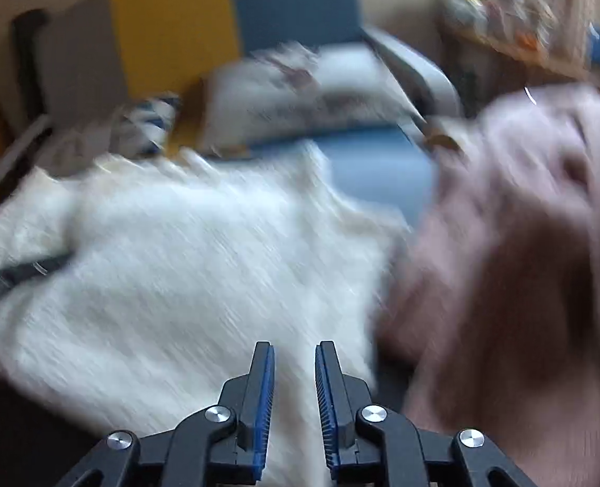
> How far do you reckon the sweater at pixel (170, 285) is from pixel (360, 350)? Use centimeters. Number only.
12.7
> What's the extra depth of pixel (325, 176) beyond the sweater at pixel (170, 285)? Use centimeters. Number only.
5.8
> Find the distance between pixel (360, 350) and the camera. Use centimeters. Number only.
17.5
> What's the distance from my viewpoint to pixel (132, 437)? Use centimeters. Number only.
6.0
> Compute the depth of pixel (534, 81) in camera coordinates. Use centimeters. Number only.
77.2
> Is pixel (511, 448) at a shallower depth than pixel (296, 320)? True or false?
True
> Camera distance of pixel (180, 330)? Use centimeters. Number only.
18.6
